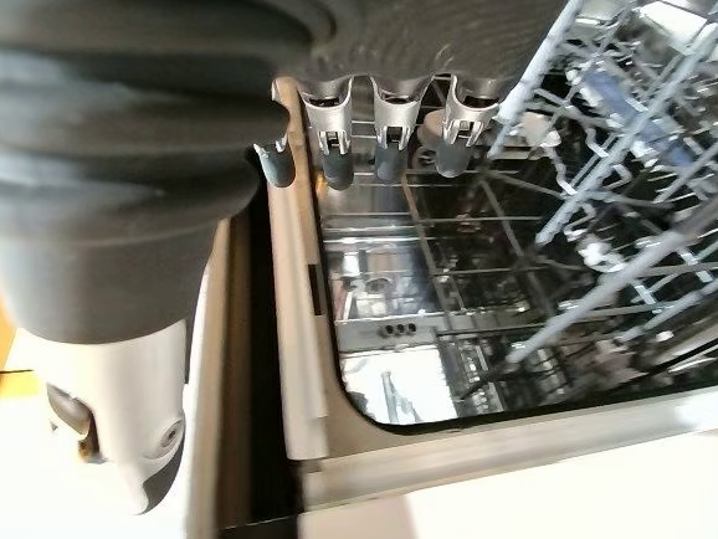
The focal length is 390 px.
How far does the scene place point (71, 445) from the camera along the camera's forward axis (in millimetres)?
66

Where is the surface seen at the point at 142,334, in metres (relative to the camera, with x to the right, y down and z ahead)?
(-0.036, 0.011, 0.063)

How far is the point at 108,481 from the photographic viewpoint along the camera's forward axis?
73 millimetres

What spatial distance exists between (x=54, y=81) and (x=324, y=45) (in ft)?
0.125

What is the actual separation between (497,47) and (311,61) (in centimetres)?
3.2

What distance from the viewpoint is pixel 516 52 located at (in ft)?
0.237

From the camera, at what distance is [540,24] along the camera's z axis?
65mm

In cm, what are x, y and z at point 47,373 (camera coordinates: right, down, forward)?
(-5.1, 1.7, 6.2)

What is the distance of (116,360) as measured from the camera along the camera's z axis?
6.2cm

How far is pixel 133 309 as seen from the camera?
0.195ft

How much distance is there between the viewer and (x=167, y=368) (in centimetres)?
7.0

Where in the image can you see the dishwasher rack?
[604, 206]

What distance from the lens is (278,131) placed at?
6.3cm

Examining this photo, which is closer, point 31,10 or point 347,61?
point 31,10

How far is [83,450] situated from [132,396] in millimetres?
13

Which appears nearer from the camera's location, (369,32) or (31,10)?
(31,10)
